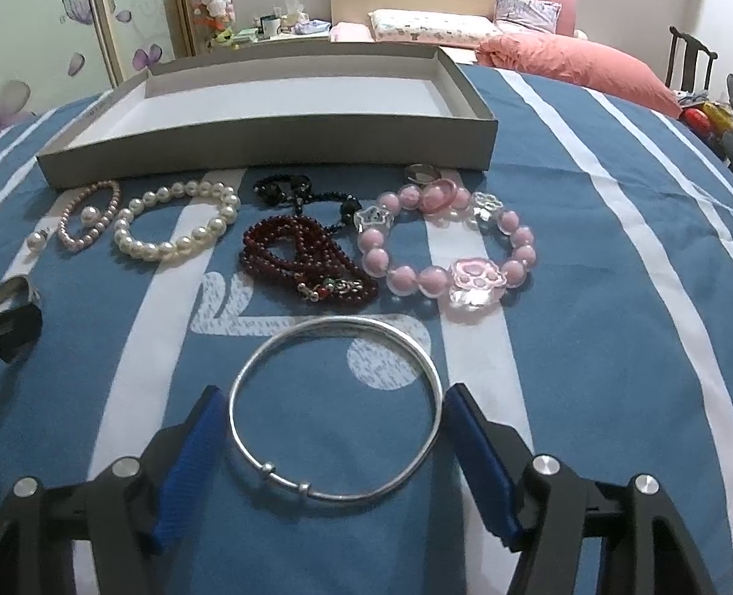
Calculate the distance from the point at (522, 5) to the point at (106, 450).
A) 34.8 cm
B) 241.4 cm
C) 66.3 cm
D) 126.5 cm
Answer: B
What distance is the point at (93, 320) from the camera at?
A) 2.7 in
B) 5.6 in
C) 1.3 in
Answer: B
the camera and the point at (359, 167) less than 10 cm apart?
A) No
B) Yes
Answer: A
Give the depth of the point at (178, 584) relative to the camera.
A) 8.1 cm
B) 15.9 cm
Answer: A
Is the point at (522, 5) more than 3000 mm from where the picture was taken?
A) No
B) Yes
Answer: A
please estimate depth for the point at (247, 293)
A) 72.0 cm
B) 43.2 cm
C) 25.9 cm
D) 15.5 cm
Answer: D
